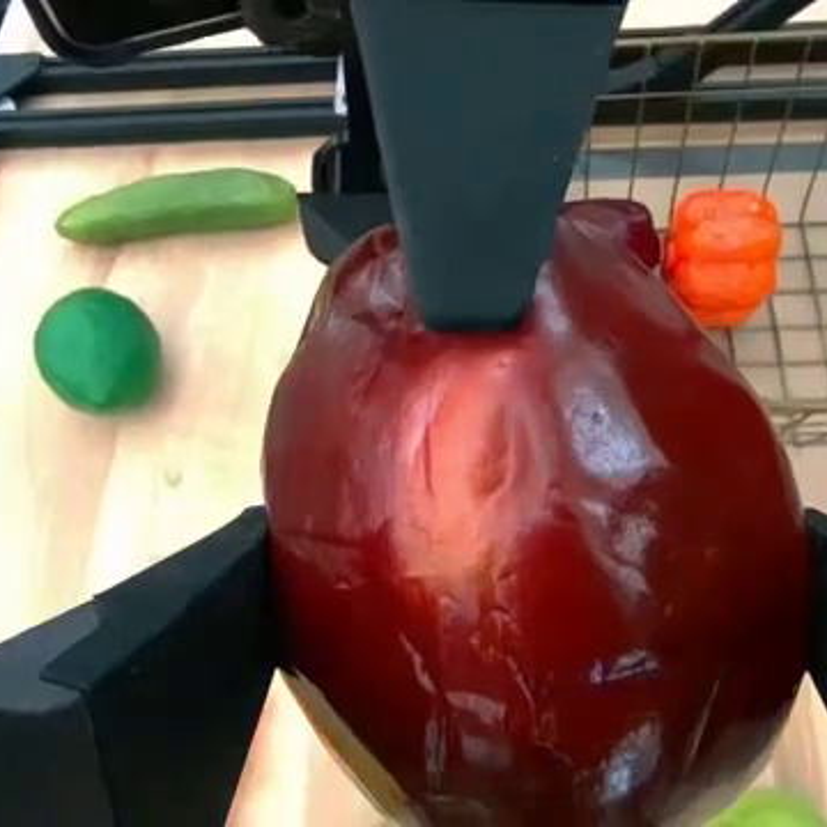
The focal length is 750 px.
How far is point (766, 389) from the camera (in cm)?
44.4
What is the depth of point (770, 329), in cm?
45.9
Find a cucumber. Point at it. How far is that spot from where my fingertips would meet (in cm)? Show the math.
Where the fingertips would meet: pixel (536, 550), depth ≈ 11.0 cm
Cucumber: pixel (175, 210), depth ≈ 49.6 cm
Ahead = object depth - fingertip depth = 49.6 - 11.0 = 38.6 cm
Right of the fingertips ≈ -20.6 cm
Down from the fingertips ≈ -16.0 cm
Total distance = √(ahead² + right² + down²) = √(38.6² + (-20.6)² + (-16.0)²) = 46.6 cm
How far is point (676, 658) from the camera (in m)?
0.077
